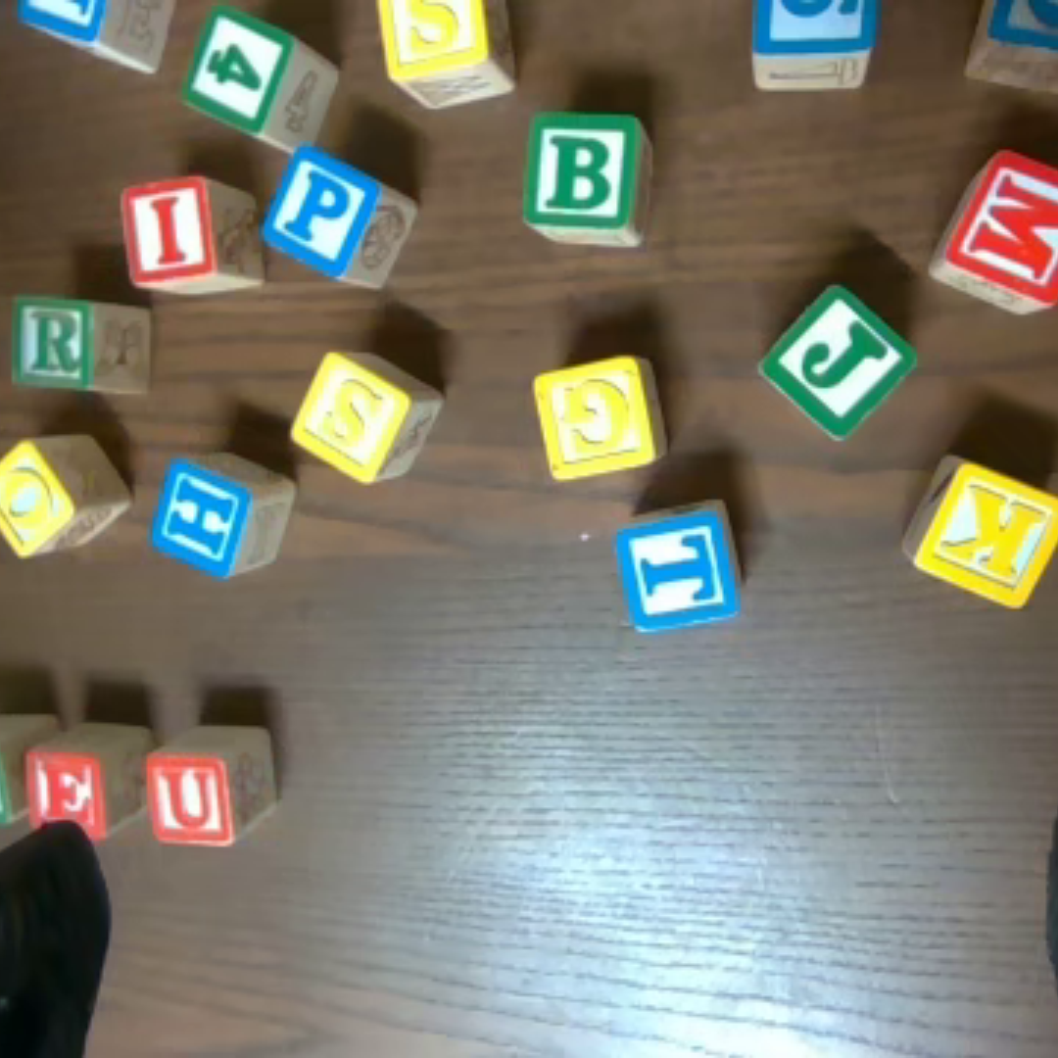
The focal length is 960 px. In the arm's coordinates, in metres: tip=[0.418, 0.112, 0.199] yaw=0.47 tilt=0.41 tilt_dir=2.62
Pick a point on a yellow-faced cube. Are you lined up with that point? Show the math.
Yellow-faced cube: pixel (991, 524)
Going straight down, the gripper lands at: (705, 598)
Error right in the image: about 0.073 m
Error up in the image: about 0.022 m
Image right, in the arm's axes = (cos(yaw), sin(yaw)) = (cos(0.47), sin(0.47)) = (0.892, 0.453)
Image up, in the arm's axes = (-sin(yaw), cos(yaw)) = (-0.453, 0.892)
Move = error right * image right + error up * image up = 0.073 * (0.892, 0.453) + 0.022 * (-0.453, 0.892) = (0.055, 0.053) m
New position = tip + move = (0.418, 0.112) + (0.055, 0.053) = (0.473, 0.165) m
Distance to move = sqrt(0.055^2 + 0.053^2) = 0.076 m
Lined up (within 0.02 m)? 0.076 >= 0.02, so no
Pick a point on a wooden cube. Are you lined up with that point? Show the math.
Wooden cube: pixel (51, 495)
Going straight down, the gripper lands at: (705, 598)
Error right in the image: about -0.212 m
Error up in the image: about 0.024 m
Image right, in the arm's axes = (cos(yaw), sin(yaw)) = (cos(0.47), sin(0.47)) = (0.892, 0.453)
Image up, in the arm's axes = (-sin(yaw), cos(yaw)) = (-0.453, 0.892)
Move = error right * image right + error up * image up = -0.212 * (0.892, 0.453) + 0.024 * (-0.453, 0.892) = (-0.200, -0.075) m
New position = tip + move = (0.418, 0.112) + (-0.200, -0.075) = (0.218, 0.037) m
Distance to move = sqrt((-0.200)^2 + (-0.075)^2) = 0.214 m
Lined up (within 0.02 m)? 0.214 >= 0.02, so no
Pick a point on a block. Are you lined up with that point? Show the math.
Block: pixel (365, 421)
Going straight down, the gripper lands at: (705, 598)
Error right in the image: about -0.100 m
Error up in the image: about 0.048 m
Image right, in the arm's axes = (cos(yaw), sin(yaw)) = (cos(0.47), sin(0.47)) = (0.892, 0.453)
Image up, in the arm's axes = (-sin(yaw), cos(yaw)) = (-0.453, 0.892)
Move = error right * image right + error up * image up = -0.100 * (0.892, 0.453) + 0.048 * (-0.453, 0.892) = (-0.111, -0.002) m
New position = tip + move = (0.418, 0.112) + (-0.111, -0.002) = (0.307, 0.110) m
Distance to move = sqrt((-0.111)^2 + (-0.002)^2) = 0.111 m
Lined up (within 0.02 m)? 0.111 >= 0.02, so no
